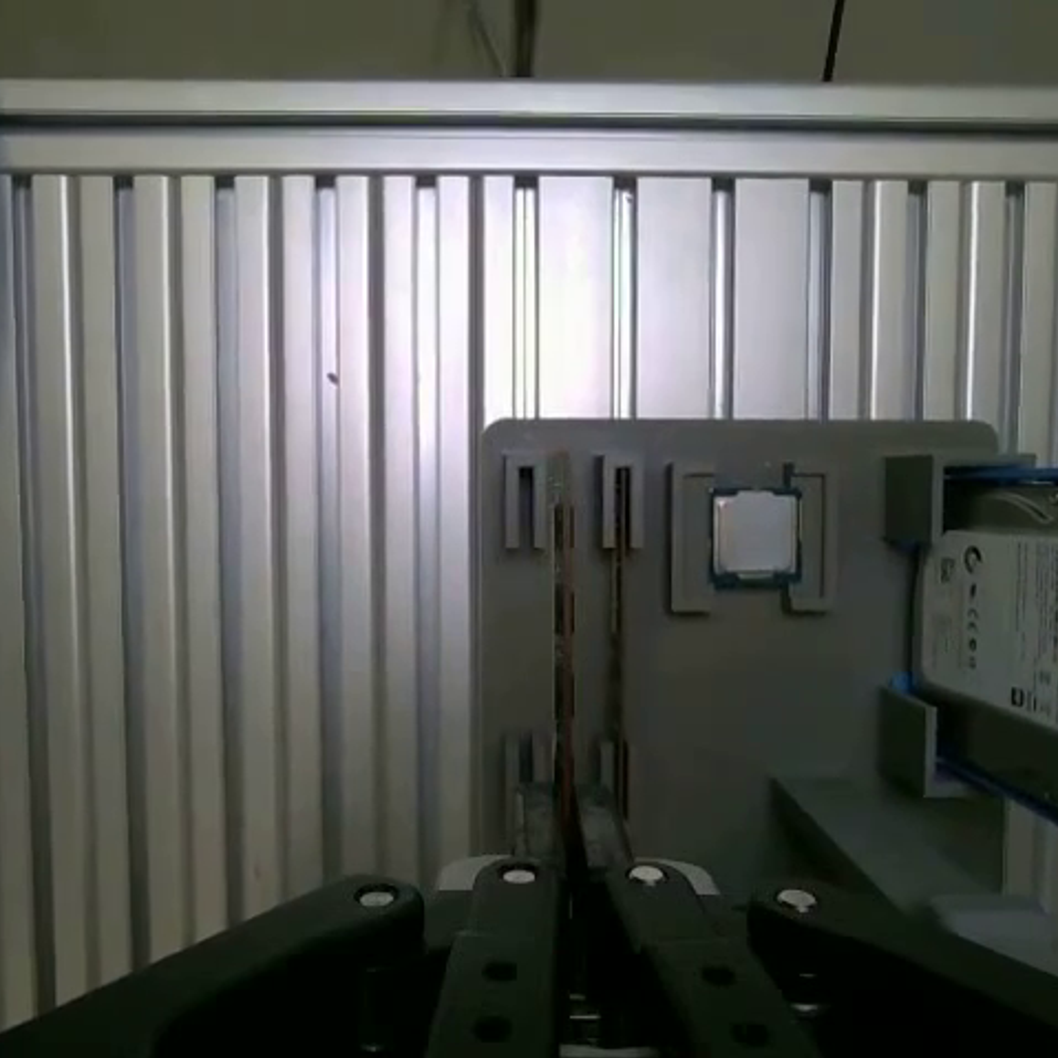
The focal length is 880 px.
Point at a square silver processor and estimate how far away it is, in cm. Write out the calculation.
Position in the image: (756, 520)
Edge pixels: (755, 491), (755, 582)
Size in pixels = 582 - 491 = 91 px
Physical size ≈ 3.5 cm
Depth = focal length × physical size / size in pixels = 880 × 3.5 / 91 = 33.8 cm
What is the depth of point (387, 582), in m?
0.351
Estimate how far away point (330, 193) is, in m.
0.345
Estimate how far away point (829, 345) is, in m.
0.349
